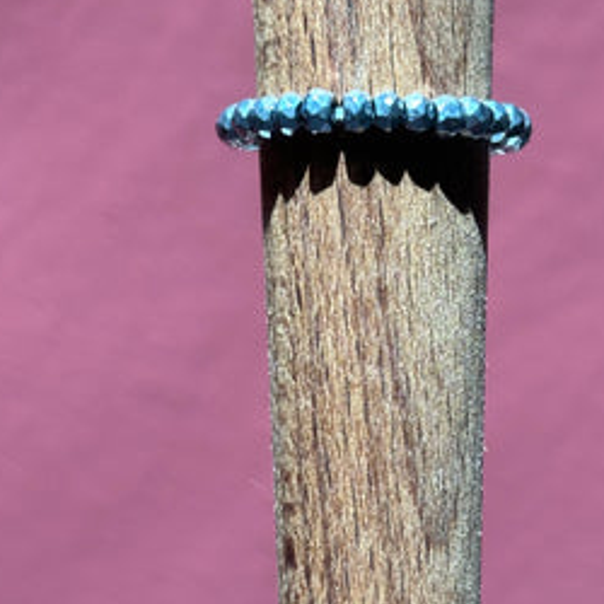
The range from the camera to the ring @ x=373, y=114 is 20 centimetres.
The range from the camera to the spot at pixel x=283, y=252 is 20 centimetres.
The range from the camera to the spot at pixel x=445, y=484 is 20 centimetres.
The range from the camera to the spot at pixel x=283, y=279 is 20 centimetres.
